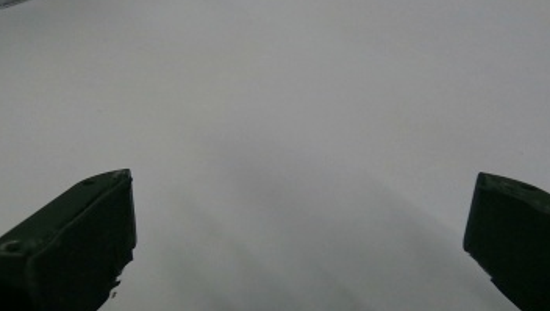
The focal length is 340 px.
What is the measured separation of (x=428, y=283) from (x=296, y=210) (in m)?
0.060

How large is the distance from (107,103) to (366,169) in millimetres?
149

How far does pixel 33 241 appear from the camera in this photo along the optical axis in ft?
0.184

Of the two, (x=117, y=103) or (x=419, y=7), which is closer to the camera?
(x=117, y=103)

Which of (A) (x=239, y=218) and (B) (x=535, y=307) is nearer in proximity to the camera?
(B) (x=535, y=307)

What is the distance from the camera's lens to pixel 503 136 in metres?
0.181

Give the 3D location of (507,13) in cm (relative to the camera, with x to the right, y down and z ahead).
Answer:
(17.7, -10.8, 26.2)

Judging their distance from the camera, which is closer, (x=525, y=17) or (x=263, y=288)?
(x=263, y=288)

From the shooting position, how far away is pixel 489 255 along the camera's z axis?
0.084 metres

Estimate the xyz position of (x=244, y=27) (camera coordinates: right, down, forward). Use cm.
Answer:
(-2.2, -9.3, 24.6)

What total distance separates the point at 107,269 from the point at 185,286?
0.061 m

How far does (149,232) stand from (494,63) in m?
0.230

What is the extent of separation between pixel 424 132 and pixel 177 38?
0.173 metres

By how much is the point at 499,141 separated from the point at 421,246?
0.266 ft

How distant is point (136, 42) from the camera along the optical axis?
0.233 m

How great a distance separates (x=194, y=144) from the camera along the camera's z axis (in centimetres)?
17.5

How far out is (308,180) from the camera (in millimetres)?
162

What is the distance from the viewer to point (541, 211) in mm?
71

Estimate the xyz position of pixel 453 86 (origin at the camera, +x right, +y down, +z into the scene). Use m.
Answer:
(0.108, -0.041, 0.206)

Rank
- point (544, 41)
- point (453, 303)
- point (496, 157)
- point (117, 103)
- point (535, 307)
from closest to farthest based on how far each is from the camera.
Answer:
point (535, 307)
point (453, 303)
point (496, 157)
point (117, 103)
point (544, 41)

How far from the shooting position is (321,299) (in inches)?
5.04

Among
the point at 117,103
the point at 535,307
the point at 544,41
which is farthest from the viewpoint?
the point at 544,41

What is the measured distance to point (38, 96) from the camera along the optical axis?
197 mm
